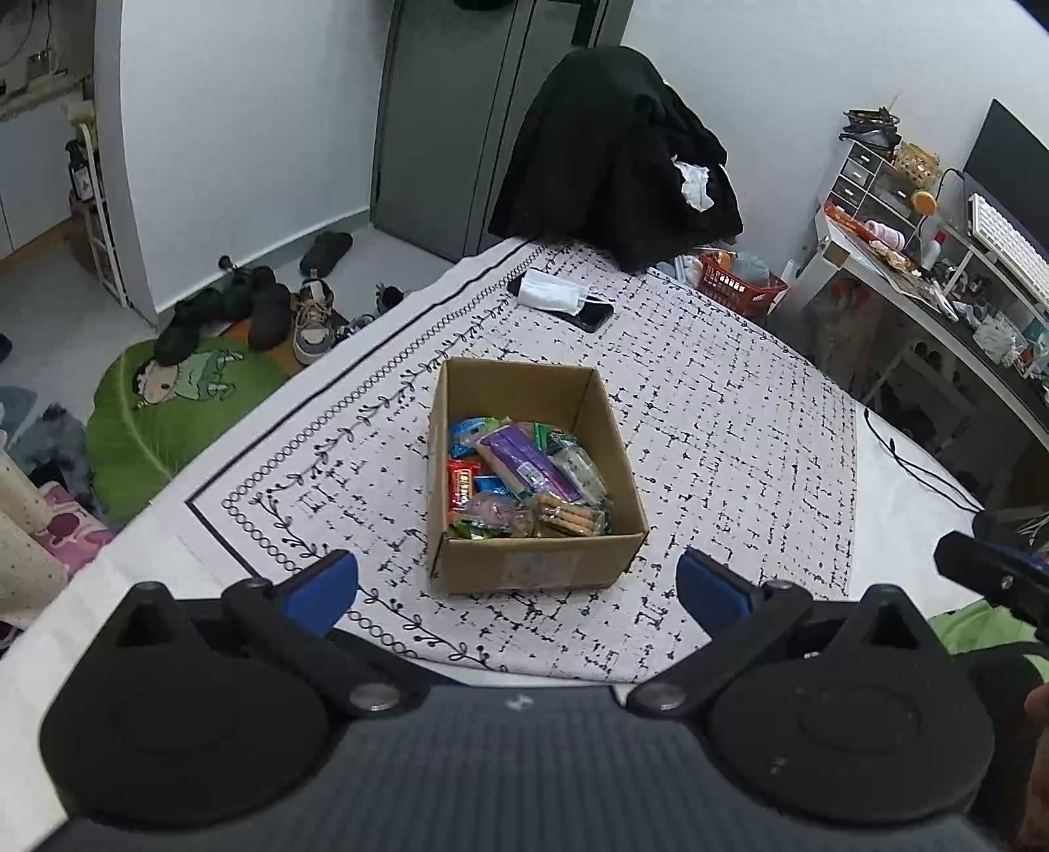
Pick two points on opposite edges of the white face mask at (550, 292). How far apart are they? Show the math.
Real span ≈ 9.8 cm
Edge pixels: (521, 285), (586, 302)
Span in the image = √((586 - 521)² + (302 - 285)²) = 67 px
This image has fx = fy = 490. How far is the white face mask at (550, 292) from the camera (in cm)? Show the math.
Depth = focal length · real span / span in the image = 490 · 9.8 / 67 = 71.7 cm
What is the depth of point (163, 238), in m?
1.001
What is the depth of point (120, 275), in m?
1.099
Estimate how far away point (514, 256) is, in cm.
78.8
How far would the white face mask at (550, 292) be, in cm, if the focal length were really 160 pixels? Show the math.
Depth = focal length · real span / span in the image = 160 · 9.8 / 67 = 23.4 cm
